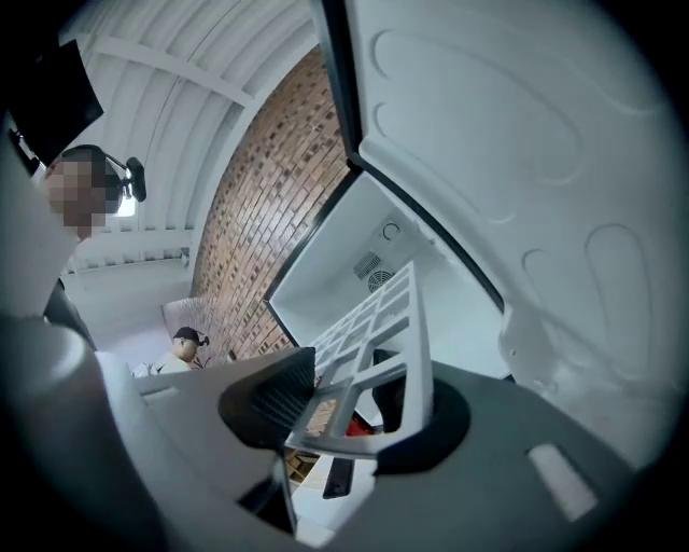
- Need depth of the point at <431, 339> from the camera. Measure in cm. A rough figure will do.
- 42cm
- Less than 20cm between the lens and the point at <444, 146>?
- yes
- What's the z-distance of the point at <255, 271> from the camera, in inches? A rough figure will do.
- 37in
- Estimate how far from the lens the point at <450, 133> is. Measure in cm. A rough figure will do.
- 8cm
